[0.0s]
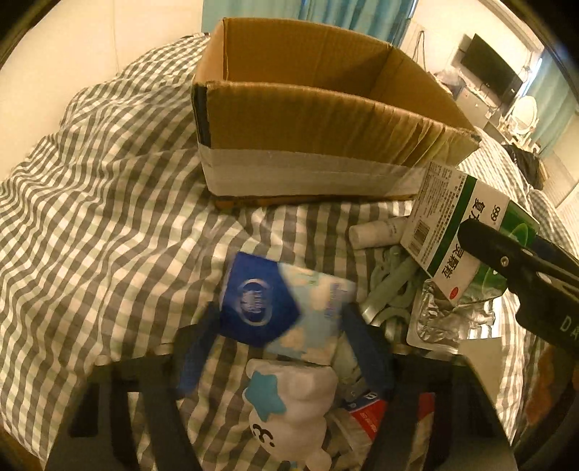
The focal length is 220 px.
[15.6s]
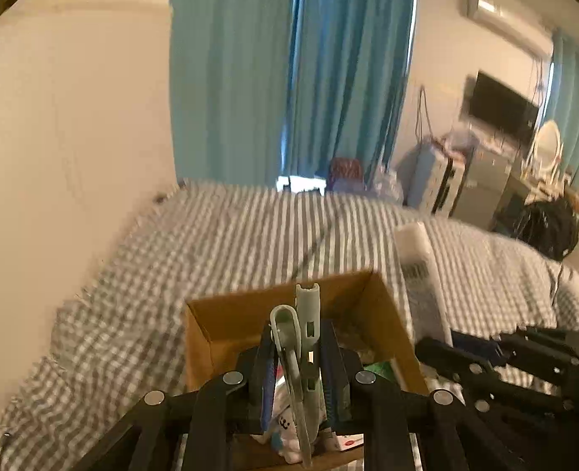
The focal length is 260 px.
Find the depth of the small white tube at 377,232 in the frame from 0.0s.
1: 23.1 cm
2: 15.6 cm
2: 15.6 cm

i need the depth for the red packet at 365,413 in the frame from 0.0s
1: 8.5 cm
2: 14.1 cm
1: 8.5 cm

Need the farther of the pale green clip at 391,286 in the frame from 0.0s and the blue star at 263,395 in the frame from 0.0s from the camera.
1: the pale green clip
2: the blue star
1: the pale green clip

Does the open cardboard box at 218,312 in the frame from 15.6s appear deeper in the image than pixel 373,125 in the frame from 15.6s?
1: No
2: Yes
1: No

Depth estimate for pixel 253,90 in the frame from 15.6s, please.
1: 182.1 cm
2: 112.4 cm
2: 112.4 cm

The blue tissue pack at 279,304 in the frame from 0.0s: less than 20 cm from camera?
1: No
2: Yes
2: Yes

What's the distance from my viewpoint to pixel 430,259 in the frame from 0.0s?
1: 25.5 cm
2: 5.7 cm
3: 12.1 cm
3: 12.1 cm

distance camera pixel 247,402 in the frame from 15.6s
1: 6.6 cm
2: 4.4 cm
1: 6.6 cm

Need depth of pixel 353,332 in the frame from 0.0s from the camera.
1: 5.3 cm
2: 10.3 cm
2: 10.3 cm

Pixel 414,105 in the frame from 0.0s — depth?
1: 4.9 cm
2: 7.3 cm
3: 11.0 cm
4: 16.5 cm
4: 16.5 cm

